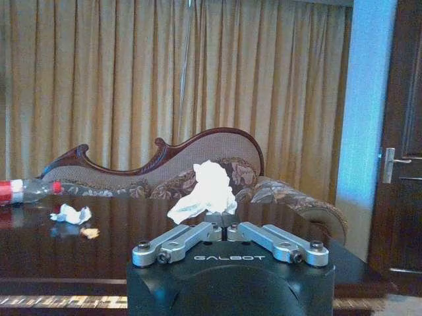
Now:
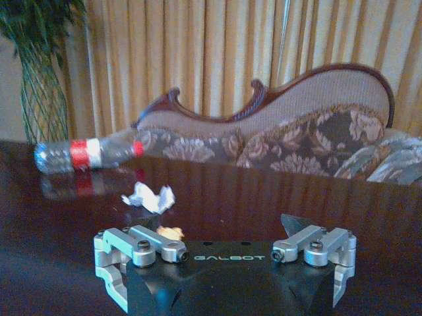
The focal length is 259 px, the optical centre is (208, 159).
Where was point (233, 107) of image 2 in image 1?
[140, 162]
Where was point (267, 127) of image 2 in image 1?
[169, 177]
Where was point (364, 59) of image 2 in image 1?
[242, 125]
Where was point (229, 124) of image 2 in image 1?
[136, 176]
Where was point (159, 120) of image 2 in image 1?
[66, 174]
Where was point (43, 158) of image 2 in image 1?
out of view
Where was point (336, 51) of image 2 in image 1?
[222, 118]
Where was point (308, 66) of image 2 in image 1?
[202, 129]
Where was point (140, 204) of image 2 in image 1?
[64, 219]
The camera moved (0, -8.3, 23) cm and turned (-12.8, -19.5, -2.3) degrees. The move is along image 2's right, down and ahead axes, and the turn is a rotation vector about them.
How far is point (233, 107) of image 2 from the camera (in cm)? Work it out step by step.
In image 1: (140, 162)
Lens distortion: small
With the camera's turn undone = (140, 162) rotated by (12.8, 19.5, 2.3) degrees = (231, 103)
Disparity in y = 103 − 107 = -4 px, too small to triangulate
Depth by eye ≈ 227.9 cm
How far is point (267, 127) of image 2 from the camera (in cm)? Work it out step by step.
In image 1: (169, 177)
Lens distortion: small
With the camera's turn undone = (169, 177) rotated by (12.8, 19.5, 2.3) degrees = (259, 118)
Disparity in y = 118 − 127 = -9 px, too small to triangulate
Depth by eye ≈ 161.4 cm
